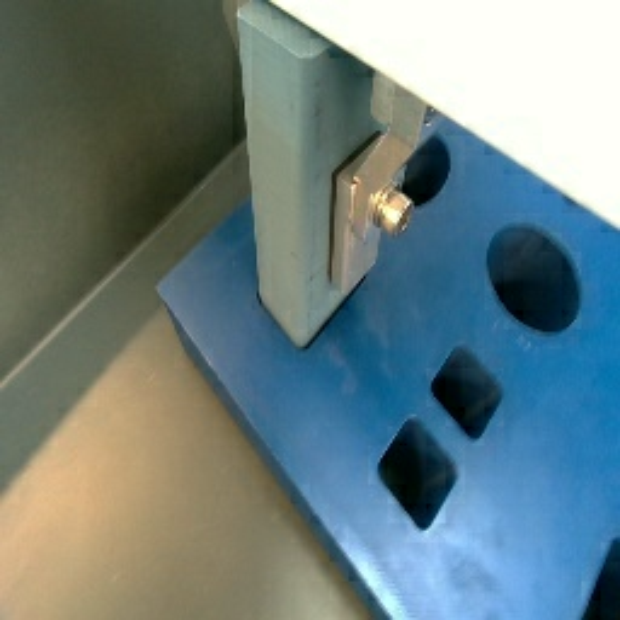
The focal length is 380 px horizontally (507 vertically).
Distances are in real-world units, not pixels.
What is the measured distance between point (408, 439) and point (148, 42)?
0.599 feet

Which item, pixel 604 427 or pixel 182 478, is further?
pixel 182 478

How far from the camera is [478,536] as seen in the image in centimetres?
12.6

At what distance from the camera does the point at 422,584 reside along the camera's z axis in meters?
0.120

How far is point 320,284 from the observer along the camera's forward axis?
0.425ft

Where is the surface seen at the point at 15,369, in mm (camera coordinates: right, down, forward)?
(-143, 22, 187)

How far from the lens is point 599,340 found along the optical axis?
155 millimetres

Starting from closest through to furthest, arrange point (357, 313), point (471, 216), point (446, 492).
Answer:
point (446, 492)
point (357, 313)
point (471, 216)

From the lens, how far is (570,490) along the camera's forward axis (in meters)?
0.133

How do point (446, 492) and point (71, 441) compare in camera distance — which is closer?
point (446, 492)

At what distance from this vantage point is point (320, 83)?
0.085 meters

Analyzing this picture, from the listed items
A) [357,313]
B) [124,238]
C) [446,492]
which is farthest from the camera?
[124,238]

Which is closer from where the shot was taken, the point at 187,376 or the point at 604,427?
the point at 604,427

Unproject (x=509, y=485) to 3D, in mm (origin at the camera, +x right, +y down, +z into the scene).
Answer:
(73, 47, 133)

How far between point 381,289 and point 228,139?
5.30 inches

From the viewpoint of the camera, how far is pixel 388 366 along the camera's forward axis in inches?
5.75

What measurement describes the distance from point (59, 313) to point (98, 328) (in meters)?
0.020

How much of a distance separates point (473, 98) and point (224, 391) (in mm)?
117

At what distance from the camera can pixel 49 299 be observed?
18.8 cm

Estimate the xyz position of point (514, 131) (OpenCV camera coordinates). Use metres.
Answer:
(0.035, -0.022, 0.062)

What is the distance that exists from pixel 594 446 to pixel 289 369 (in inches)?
4.55

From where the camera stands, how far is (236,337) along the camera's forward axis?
0.483ft

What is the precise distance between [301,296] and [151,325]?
0.108m
